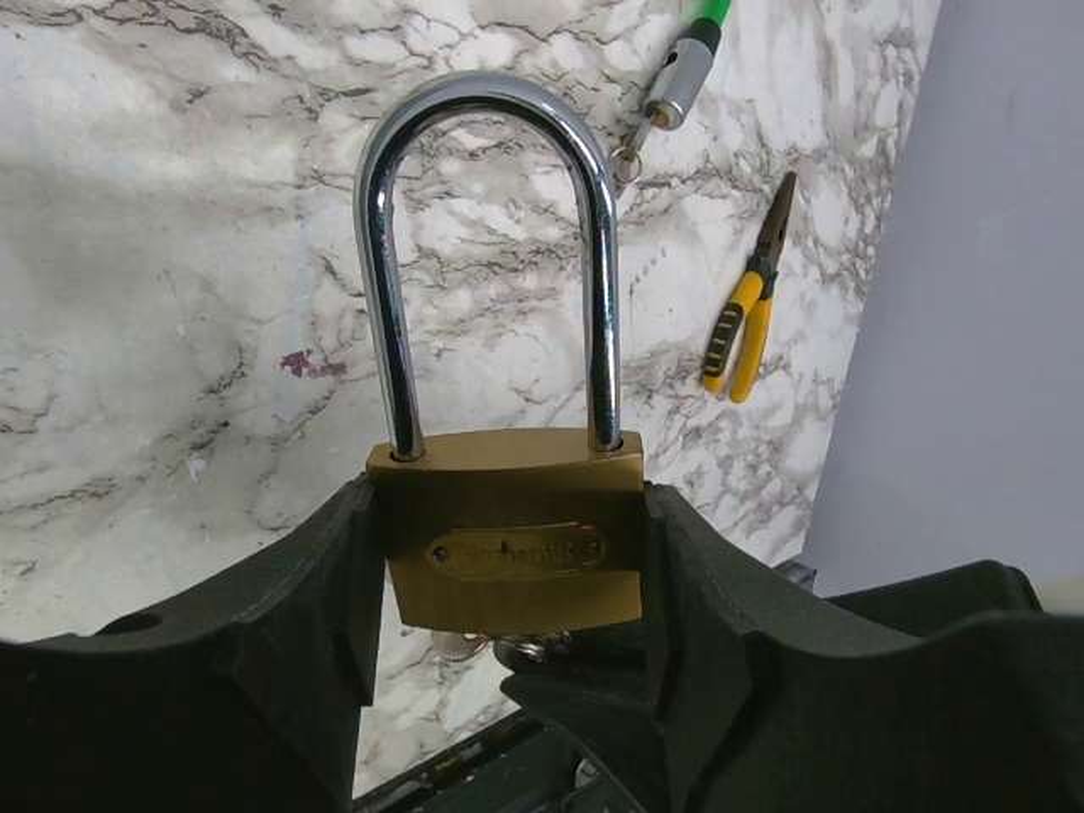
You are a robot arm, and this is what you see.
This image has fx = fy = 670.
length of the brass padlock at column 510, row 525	111 millimeters.
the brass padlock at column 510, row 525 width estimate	46 millimeters.
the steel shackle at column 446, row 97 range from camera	105 millimeters.
